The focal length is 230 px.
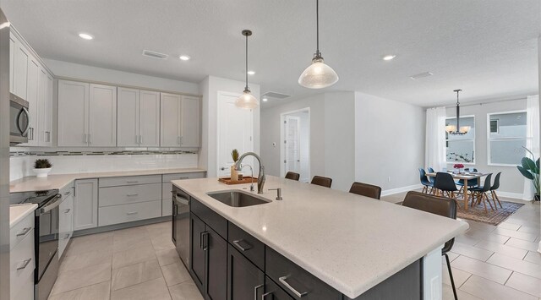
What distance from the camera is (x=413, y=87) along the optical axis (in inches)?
199

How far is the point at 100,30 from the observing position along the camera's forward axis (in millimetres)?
2615

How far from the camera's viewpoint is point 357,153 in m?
5.49

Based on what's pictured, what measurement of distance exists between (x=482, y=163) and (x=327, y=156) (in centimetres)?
469

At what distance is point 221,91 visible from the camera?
4.31 m

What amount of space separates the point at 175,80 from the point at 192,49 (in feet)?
5.11

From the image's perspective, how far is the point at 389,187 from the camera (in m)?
6.30

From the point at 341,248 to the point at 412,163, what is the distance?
24.2 feet

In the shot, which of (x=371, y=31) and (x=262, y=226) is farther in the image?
(x=371, y=31)

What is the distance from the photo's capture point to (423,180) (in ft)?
18.9

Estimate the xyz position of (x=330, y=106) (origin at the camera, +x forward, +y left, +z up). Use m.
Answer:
(5.49, -1.45, 1.03)

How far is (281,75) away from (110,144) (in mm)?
3119

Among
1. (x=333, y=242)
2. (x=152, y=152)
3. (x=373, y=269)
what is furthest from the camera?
(x=152, y=152)

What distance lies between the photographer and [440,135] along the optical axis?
7.00 m

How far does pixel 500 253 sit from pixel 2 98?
4.56m

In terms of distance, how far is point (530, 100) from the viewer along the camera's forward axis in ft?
18.2

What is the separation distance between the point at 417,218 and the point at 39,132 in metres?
4.23

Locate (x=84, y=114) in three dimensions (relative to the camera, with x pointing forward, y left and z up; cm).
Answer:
(354, 288, 55)

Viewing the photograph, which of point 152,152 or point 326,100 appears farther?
point 326,100

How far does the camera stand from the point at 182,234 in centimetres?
247

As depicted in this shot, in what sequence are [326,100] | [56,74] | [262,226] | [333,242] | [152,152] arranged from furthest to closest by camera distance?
[326,100] → [152,152] → [56,74] → [262,226] → [333,242]

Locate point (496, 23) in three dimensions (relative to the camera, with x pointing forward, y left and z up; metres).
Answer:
(2.46, -2.42, 1.36)
